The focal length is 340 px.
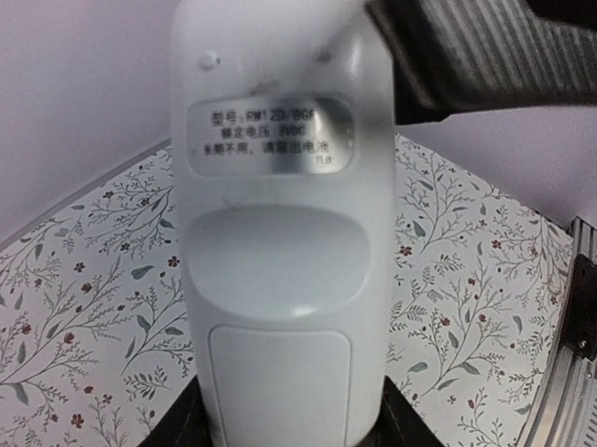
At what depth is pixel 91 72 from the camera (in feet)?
1.423

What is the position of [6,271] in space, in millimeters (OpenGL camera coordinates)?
(-443, -75, -382)

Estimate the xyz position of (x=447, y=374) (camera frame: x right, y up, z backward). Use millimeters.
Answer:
(171, -173, -339)

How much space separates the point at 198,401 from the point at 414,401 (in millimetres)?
324

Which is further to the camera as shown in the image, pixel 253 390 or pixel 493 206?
pixel 493 206

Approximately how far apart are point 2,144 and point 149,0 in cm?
32.6

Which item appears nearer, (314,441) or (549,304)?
(314,441)

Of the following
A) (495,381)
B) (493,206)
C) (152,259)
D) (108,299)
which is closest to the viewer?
(495,381)

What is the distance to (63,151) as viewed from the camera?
1.518ft

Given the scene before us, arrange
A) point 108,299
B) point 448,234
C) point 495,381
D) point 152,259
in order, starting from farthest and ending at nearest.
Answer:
point 448,234 → point 152,259 → point 108,299 → point 495,381

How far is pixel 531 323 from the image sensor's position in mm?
380

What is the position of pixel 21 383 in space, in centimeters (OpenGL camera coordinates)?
(-33.1, -19.4, -28.3)

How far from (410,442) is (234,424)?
1.50 inches

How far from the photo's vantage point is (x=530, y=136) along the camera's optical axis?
0.530 m

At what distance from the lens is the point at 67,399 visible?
0.935 ft

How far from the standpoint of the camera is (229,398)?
6.3 cm

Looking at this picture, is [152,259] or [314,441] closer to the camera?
[314,441]

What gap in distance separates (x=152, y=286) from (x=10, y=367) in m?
0.227

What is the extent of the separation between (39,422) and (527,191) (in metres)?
0.875

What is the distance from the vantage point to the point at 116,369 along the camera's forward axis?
32.0 cm

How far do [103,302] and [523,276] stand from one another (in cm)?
58.9

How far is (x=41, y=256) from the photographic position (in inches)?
16.10

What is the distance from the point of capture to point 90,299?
37.4cm
